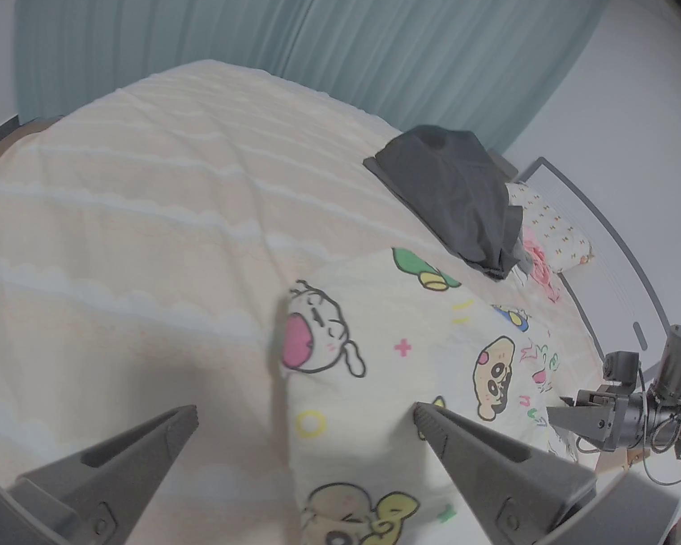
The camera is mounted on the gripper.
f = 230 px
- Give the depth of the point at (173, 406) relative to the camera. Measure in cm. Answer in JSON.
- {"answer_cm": 7.3}
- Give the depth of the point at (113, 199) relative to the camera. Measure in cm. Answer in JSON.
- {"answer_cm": 11.8}
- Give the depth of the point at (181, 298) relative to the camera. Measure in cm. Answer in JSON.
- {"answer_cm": 10.6}
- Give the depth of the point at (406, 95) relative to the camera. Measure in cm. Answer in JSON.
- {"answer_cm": 119.7}
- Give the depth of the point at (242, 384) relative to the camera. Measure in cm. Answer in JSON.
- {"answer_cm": 9.6}
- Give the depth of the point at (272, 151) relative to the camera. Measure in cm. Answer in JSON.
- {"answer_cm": 26.8}
